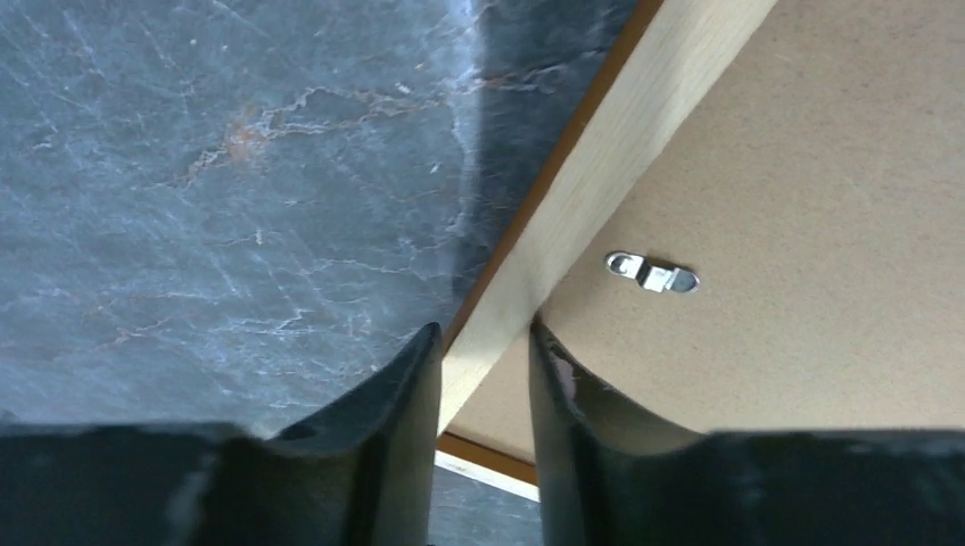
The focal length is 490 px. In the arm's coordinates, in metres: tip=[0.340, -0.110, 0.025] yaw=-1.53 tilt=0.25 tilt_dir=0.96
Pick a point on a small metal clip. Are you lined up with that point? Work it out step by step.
Small metal clip: at (658, 278)
Where the gripper would land: (484, 336)
Error right in the picture ≈ 0.047 m
Error up in the picture ≈ 0.023 m
Picture right, in the arm's axes = (cos(yaw), sin(yaw)) = (cos(-1.53), sin(-1.53)) = (0.041, -0.999)
Picture up, in the arm's axes = (-sin(yaw), cos(yaw)) = (0.999, 0.041)
Move = error right · picture right + error up · picture up = 0.047 · (0.041, -0.999) + 0.023 · (0.999, 0.041) = (0.025, -0.046) m
New position = tip + move = (0.340, -0.110) + (0.025, -0.046) = (0.365, -0.156) m
Length of the move = √(0.025² + (-0.046)²) = 0.052 m
Lined up (within 0.02 m)? 0.052 ≥ 0.02, so no
